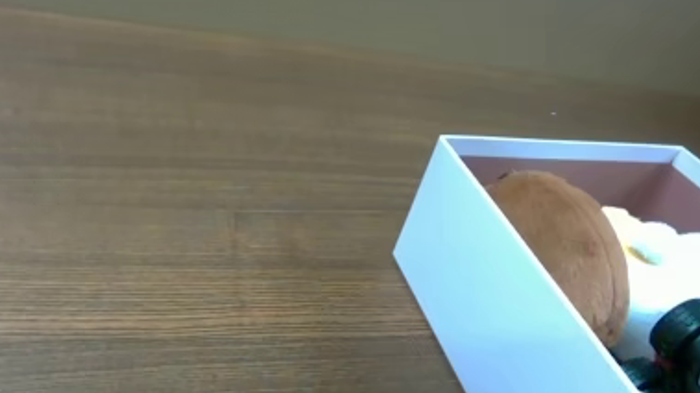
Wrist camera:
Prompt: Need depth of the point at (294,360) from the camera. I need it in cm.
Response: 30.0 cm

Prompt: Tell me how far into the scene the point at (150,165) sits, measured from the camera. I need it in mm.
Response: 398 mm

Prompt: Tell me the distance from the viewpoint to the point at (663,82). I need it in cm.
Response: 76.1 cm

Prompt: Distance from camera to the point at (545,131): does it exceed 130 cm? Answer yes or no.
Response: no

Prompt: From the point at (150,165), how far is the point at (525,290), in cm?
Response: 25.5 cm

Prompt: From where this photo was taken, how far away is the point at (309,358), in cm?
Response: 30.4 cm

